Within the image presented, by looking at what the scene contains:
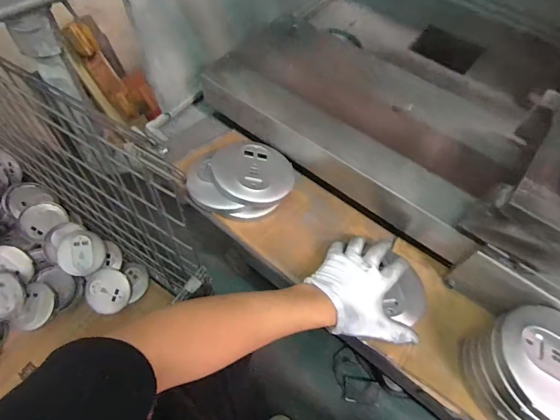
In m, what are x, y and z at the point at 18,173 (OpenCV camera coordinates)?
(-0.824, -0.113, 1.104)

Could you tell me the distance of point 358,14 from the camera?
92.4cm

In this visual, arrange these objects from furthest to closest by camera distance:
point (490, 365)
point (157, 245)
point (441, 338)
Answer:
point (157, 245), point (441, 338), point (490, 365)

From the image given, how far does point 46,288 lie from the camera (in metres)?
0.996

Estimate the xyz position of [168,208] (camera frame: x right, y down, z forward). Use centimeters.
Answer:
(-21.8, -0.4, 70.0)

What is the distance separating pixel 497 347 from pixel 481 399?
7.9cm

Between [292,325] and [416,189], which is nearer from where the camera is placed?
[292,325]

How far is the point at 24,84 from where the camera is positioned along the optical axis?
23.07 inches

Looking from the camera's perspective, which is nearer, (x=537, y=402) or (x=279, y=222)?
(x=537, y=402)

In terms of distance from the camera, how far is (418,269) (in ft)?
1.860

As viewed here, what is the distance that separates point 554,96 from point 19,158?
1289 millimetres

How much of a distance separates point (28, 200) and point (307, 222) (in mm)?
910

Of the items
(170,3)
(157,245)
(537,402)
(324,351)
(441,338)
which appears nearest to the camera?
(537,402)

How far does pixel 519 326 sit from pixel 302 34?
1.917ft

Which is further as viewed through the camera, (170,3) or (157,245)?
(157,245)

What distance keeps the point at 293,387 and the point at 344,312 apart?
2.768 ft

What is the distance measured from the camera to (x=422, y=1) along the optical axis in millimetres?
979

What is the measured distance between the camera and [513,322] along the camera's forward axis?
1.441 ft

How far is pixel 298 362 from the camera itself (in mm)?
1199

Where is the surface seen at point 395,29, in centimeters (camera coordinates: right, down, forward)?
(28.4, -44.7, 93.2)

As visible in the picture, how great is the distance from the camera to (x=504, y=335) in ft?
1.412

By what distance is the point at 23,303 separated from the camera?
937mm

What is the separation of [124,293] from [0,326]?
312 millimetres
